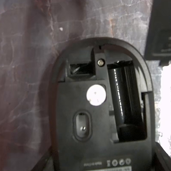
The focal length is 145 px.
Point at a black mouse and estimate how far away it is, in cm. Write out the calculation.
Pixel: (101, 118)
Opposite edges: (49, 117), (154, 117)
Span in pixels = 154 - 49 = 105 px
Actual span ~ 5.6 cm
Distance = focal length * actual span / span in pixels = 145 * 5.6 / 105 = 7.7 cm
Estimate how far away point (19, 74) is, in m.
0.110
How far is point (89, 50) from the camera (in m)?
0.082
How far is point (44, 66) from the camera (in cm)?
11.2
